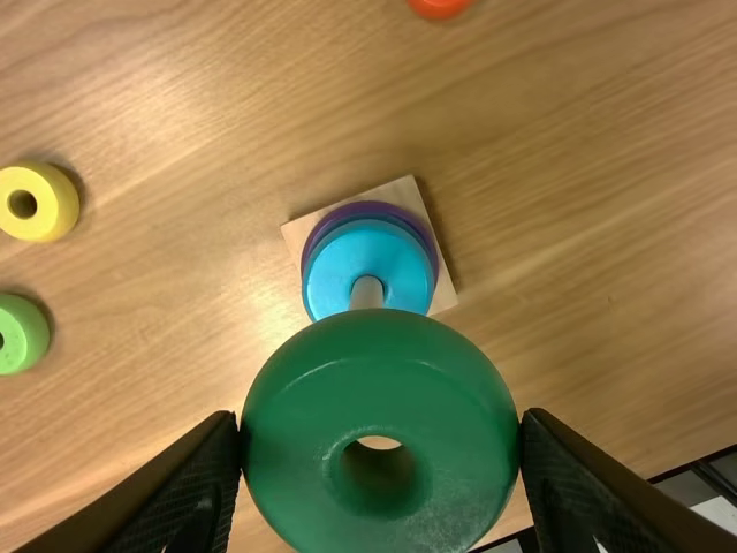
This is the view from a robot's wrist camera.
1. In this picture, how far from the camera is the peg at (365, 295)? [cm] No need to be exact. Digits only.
19
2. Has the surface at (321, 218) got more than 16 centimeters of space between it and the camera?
Yes
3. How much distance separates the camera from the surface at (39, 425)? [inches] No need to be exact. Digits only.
13
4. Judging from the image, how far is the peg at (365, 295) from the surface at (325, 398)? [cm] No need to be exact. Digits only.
10
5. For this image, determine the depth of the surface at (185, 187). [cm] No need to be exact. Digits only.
28
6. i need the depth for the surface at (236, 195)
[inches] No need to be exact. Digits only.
11
